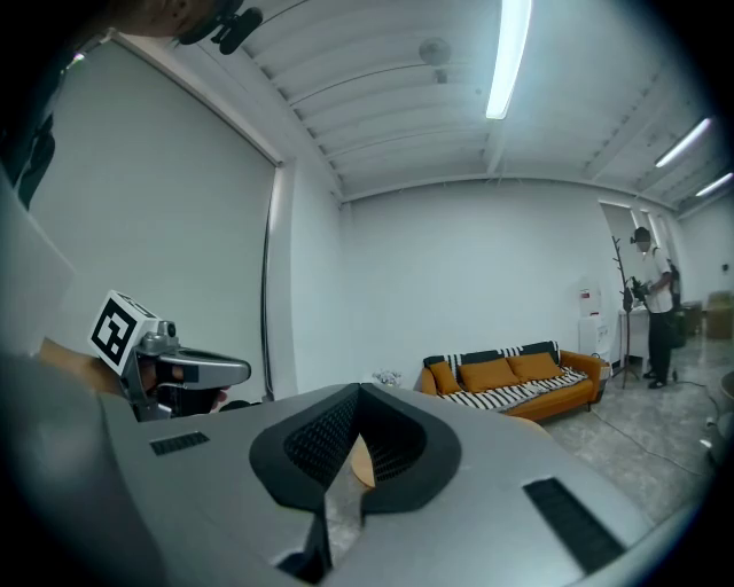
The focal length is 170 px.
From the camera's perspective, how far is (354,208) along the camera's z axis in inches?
84.25

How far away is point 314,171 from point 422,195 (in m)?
1.303

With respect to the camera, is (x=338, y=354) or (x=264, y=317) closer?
(x=264, y=317)

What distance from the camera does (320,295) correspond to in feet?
4.743

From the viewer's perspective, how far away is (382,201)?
2.047 m

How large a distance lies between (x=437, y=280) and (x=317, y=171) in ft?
5.685

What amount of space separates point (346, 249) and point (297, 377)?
1.546m

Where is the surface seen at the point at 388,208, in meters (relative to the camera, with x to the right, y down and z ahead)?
(0.315, -1.140, 2.016)

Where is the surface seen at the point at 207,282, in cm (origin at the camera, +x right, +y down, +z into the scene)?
(-84.7, -8.7, 74.9)

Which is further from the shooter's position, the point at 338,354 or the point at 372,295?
the point at 372,295

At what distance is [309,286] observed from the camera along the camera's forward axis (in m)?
1.291

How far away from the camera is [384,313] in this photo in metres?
1.918

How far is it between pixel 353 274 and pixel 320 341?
3.171ft

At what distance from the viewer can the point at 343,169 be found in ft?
5.722

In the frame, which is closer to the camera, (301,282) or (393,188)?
(301,282)

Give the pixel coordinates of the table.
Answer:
(360, 459)

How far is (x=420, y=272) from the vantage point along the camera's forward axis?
6.067ft

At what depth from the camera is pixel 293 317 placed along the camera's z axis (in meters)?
1.075
